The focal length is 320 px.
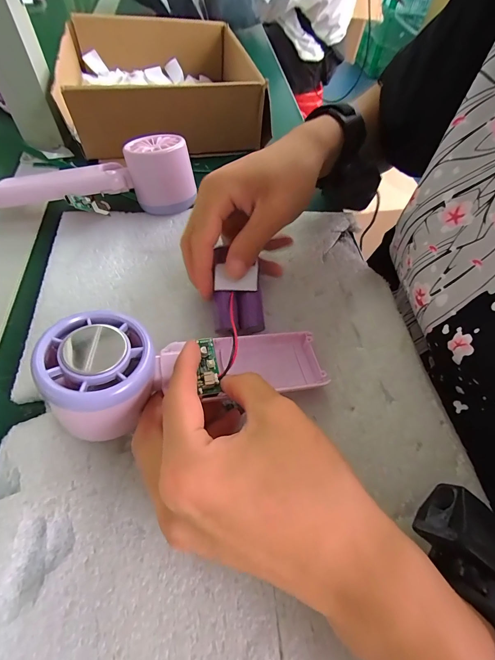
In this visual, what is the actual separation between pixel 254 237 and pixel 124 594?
0.692 feet

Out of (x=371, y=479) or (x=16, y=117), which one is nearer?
(x=371, y=479)

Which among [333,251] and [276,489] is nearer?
[276,489]

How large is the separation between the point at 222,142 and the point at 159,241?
6.72 inches

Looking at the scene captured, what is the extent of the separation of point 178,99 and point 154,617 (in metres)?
0.400

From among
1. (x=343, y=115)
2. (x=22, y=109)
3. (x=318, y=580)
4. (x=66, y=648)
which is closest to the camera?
(x=318, y=580)

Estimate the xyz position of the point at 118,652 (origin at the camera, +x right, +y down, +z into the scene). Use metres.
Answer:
(-0.057, 0.142, 0.150)

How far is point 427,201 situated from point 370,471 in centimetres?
18.2

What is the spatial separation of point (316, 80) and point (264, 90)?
1108mm

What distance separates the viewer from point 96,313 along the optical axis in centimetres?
18.0

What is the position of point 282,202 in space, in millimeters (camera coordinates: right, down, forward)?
(25, -89, 217)

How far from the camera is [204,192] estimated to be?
0.700ft

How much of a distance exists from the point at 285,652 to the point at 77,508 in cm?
12.3

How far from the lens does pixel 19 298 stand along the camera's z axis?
0.252 m

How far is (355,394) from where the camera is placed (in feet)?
0.731

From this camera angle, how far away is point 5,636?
0.493 feet

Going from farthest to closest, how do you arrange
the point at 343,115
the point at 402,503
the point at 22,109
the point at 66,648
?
the point at 22,109, the point at 343,115, the point at 402,503, the point at 66,648

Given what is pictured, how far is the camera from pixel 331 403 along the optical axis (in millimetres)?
219

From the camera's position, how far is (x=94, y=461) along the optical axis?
19.0 centimetres

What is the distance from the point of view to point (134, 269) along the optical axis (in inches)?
10.48

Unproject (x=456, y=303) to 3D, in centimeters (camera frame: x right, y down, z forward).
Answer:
(13.9, -1.8, 20.6)

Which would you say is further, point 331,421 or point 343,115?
point 343,115

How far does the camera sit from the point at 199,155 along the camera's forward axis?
1.211 ft
